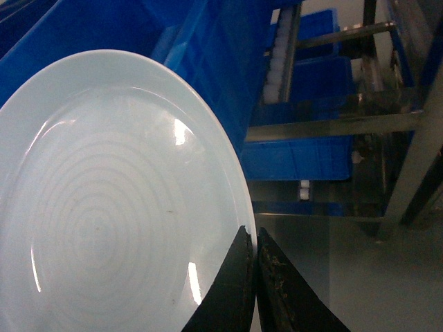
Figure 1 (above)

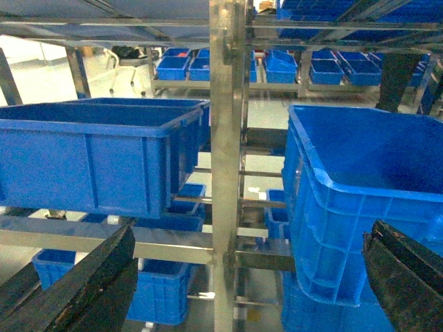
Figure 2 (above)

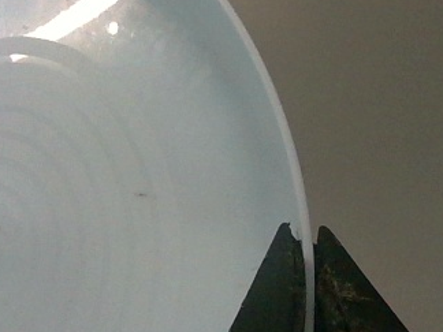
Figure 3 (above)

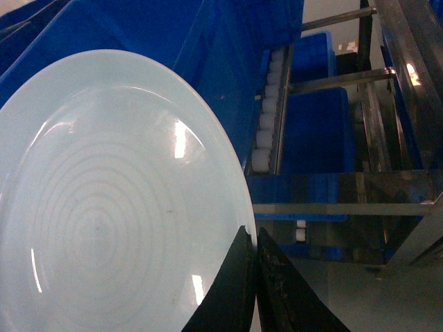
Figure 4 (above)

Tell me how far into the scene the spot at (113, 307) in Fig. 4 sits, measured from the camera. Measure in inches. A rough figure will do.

Depth: 5 inches.

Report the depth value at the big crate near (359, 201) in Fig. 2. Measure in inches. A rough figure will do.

11 inches or so.

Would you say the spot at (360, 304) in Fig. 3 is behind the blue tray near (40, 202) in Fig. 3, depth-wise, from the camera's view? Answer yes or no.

no

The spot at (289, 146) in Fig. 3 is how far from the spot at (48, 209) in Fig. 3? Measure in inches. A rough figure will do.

About 3 inches, straight-line.

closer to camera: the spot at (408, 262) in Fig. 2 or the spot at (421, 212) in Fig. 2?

The spot at (408, 262) in Fig. 2 is closest.

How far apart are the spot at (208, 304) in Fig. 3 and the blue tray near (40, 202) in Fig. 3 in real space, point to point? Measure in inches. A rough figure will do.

Around 2 inches, point to point.

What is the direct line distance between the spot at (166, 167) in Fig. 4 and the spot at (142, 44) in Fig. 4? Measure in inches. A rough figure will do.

The distance is about 22 inches.

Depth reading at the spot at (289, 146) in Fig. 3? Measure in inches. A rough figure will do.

4 inches.

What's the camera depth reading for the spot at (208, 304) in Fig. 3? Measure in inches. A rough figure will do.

Close to 5 inches.

